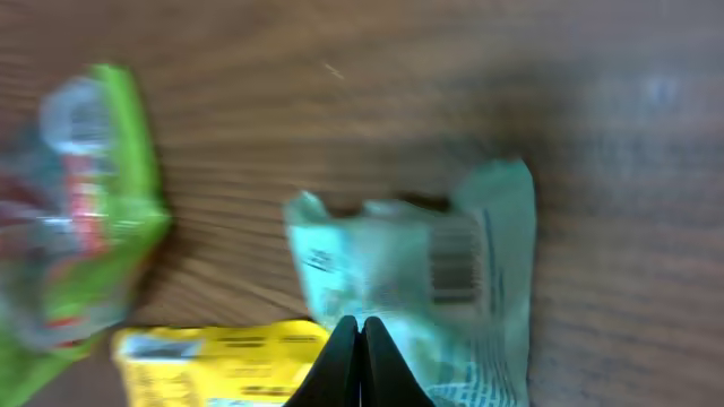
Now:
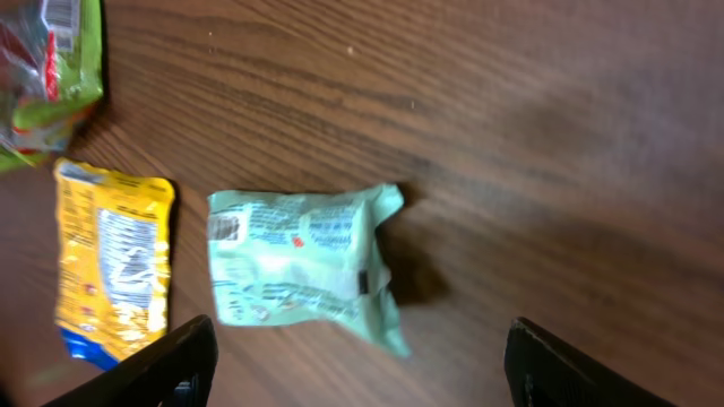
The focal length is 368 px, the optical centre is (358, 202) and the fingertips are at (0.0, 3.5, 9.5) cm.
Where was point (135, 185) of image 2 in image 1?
[258, 344]
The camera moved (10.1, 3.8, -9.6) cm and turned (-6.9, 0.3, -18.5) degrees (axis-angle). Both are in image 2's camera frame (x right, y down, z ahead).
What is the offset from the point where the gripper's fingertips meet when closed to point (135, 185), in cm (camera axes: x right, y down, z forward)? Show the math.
In image 1: (258, 344)
Lens distortion: small
With the camera's turn undone = (258, 344) rotated by (6.9, -0.3, 18.5) degrees = (227, 259)
Shift in x = 227 − 135 = 92 px
Pixels from centre = 227 − 358 = -131 px
Depth = (focal length × move right − pixels from centre × move ahead) / shift = (368 × 10.1 − (-131) × (-9.6)) / 92 = (3716.8 − 1257.6) / 92 = 2459.2 / 92 = 26.7 cm
Right of the camera ≈ -16.4 cm
Down from the camera ≈ -1.2 cm
Offset = (right, down, depth) − fingertips = (-16.4, -1.2, 26.7) − (0.0, 3.5, 9.5) = (-16.4, -4.7, 17.2) cm
Would the fingertips close on that exact spot? no
